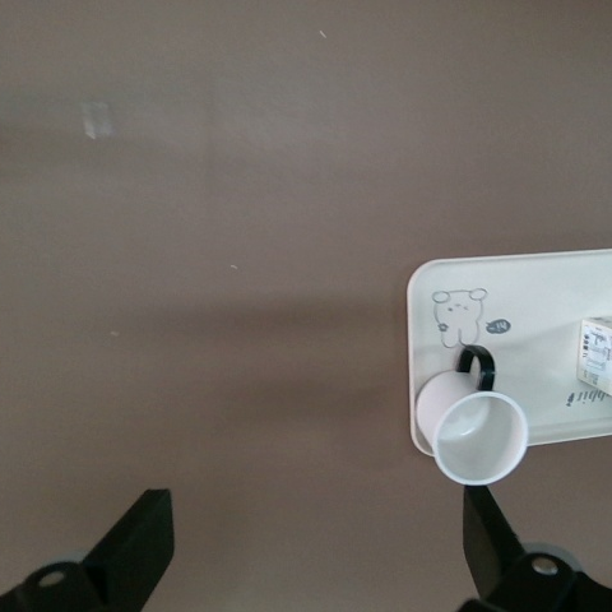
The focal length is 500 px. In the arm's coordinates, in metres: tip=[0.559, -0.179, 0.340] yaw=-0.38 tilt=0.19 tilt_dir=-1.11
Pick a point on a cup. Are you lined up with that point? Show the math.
Cup: at (473, 427)
Going straight down, the gripper lands at: (292, 301)
Offset right in the picture ≈ 0.197 m
Offset up in the picture ≈ -0.155 m
Picture right, in the arm's axes = (cos(yaw), sin(yaw)) = (cos(-0.38), sin(-0.38)) = (0.929, -0.371)
Picture up, in the arm's axes = (-sin(yaw), cos(yaw)) = (0.371, 0.929)
Move = offset right * picture right + offset up * picture up = 0.197 * (0.929, -0.371) + (-0.155) * (0.371, 0.929) = (0.126, -0.217) m
New position = tip + move = (0.559, -0.179) + (0.126, -0.217) = (0.685, -0.396) m
Length of the move = sqrt(0.126^2 + (-0.217)^2) = 0.251 m
Lined up (within 0.02 m)? 0.251 >= 0.02, so no
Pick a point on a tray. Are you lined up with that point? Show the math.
Tray: at (517, 305)
Going straight down, the gripper lands at: (292, 301)
Offset right in the picture ≈ 0.242 m
Offset up in the picture ≈ -0.016 m
Picture right, in the arm's axes = (cos(yaw), sin(yaw)) = (cos(-0.38), sin(-0.38)) = (0.929, -0.371)
Picture up, in the arm's axes = (-sin(yaw), cos(yaw)) = (0.371, 0.929)
Move = offset right * picture right + offset up * picture up = 0.242 * (0.929, -0.371) + (-0.016) * (0.371, 0.929) = (0.219, -0.105) m
New position = tip + move = (0.559, -0.179) + (0.219, -0.105) = (0.778, -0.284) m
Length of the move = sqrt(0.219^2 + (-0.105)^2) = 0.243 m
Lined up (within 0.02 m)? 0.243 >= 0.02, so no
